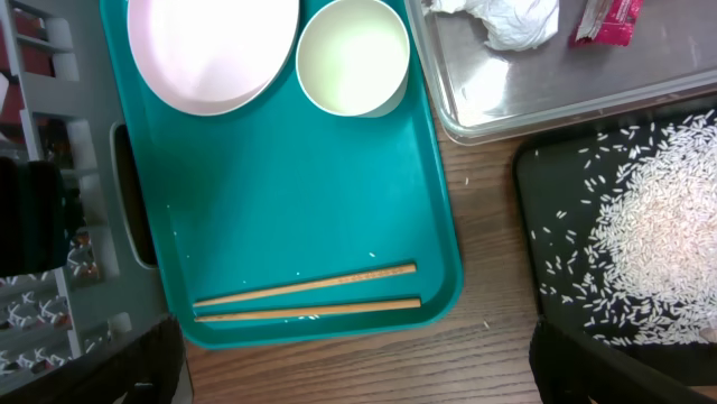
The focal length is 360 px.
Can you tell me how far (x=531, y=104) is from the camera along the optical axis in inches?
11.25

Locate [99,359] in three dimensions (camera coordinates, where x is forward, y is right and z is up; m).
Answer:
(0.067, -0.048, -0.030)

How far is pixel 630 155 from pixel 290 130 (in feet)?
0.914

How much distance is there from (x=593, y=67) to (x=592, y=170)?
0.077 m

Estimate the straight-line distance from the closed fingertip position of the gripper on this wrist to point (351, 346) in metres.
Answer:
0.277

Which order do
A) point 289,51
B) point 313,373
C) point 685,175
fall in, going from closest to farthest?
1. point 685,175
2. point 289,51
3. point 313,373

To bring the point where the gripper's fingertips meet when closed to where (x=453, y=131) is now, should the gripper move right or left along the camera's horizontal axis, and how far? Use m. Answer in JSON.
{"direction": "right", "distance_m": 0.080}

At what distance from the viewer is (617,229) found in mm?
276

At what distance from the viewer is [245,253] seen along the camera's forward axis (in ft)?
1.209

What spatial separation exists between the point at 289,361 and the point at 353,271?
124 mm

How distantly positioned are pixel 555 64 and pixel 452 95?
80 millimetres

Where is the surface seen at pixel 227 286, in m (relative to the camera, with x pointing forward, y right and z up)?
(0.378, -0.133, -0.090)

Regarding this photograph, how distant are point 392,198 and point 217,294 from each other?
0.213 metres

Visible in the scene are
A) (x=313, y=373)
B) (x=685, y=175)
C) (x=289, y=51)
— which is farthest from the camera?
(x=313, y=373)

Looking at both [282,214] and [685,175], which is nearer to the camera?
[685,175]

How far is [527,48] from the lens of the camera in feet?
0.872

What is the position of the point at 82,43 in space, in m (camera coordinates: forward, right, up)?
(0.351, -0.266, 0.153)

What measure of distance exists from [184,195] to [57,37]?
0.592ft

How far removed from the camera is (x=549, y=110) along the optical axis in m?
0.280

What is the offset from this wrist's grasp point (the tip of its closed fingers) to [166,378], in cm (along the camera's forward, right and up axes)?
(-0.7, -4.6, -0.8)

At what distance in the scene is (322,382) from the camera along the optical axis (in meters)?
0.363

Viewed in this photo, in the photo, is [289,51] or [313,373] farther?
[313,373]

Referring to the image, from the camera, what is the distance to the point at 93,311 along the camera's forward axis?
32.1cm

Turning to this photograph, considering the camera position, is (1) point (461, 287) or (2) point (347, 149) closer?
(1) point (461, 287)

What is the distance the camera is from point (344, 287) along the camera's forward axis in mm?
342

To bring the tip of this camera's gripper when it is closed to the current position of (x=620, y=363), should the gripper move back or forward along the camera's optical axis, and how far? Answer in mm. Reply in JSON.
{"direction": "back", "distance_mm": 28}

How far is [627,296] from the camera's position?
0.913 ft
